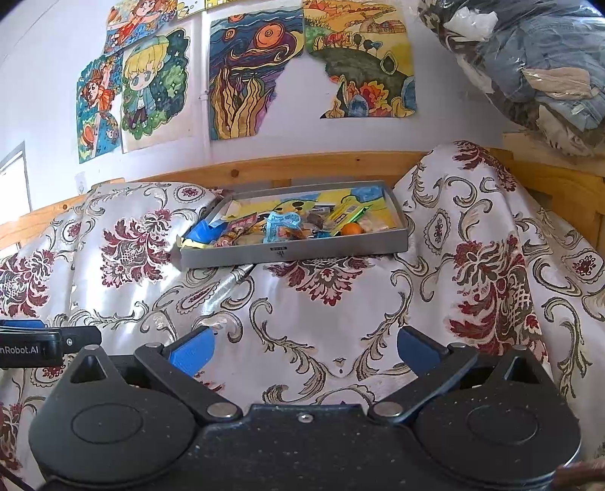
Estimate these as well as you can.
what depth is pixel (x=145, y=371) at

approx. 7.1 cm

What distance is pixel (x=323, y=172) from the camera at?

approx. 60.7 cm

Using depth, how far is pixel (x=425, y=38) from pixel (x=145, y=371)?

approx. 81.4 cm

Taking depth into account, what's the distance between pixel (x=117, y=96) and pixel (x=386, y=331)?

approx. 96.3 cm

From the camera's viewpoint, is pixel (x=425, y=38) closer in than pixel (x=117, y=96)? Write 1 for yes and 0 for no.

1

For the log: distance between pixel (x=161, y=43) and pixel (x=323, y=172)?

approx. 64.0 cm

